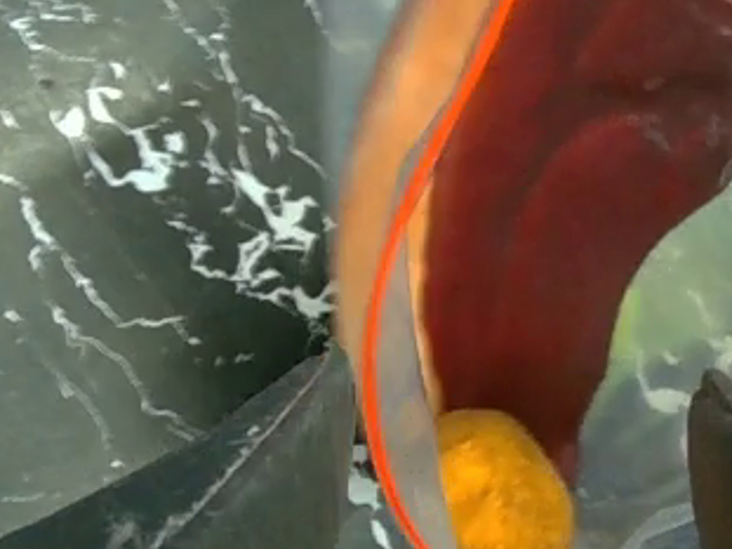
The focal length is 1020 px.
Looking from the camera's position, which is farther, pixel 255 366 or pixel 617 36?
pixel 255 366

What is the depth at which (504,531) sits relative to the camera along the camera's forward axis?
217mm

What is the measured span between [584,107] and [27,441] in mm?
234

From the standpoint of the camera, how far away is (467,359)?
219 millimetres

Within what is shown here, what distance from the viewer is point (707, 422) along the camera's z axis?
134mm

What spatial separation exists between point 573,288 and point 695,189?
32mm

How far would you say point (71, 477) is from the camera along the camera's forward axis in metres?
0.35

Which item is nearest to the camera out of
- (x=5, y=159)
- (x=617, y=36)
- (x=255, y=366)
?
(x=617, y=36)

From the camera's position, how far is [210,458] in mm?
107

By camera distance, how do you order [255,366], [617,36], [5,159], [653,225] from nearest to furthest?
[617,36] → [653,225] → [5,159] → [255,366]

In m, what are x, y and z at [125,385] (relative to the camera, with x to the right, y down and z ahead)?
(-0.079, 0.037, 0.359)

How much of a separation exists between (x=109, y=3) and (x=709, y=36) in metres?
0.25

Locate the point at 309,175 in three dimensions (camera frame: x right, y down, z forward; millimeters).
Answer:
(-20, -38, 393)

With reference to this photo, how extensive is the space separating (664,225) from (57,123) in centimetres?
22.8

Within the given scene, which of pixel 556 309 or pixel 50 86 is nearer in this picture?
pixel 556 309

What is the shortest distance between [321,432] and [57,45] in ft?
0.83

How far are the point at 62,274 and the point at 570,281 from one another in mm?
203

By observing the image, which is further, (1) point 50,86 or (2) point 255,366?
(2) point 255,366

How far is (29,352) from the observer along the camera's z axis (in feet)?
1.14

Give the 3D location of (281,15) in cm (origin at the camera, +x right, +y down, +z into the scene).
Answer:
(-3.0, -9.8, 39.1)

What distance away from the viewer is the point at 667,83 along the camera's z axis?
0.580 ft

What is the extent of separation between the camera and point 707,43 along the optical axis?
17.0cm

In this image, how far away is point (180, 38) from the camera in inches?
14.68
